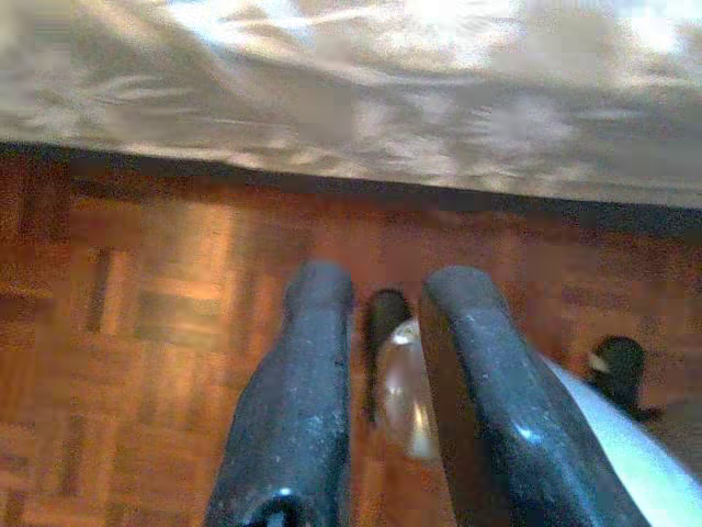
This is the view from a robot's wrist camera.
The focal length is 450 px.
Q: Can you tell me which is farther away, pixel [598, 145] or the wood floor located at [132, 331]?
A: The wood floor located at [132, 331].
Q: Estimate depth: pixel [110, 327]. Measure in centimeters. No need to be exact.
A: 68 centimeters.
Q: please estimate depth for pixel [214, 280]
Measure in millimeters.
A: 678 millimeters.
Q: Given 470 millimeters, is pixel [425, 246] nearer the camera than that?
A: No.
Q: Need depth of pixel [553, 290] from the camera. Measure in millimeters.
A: 677 millimeters.
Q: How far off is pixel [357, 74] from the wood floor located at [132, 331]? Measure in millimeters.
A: 574 millimeters.
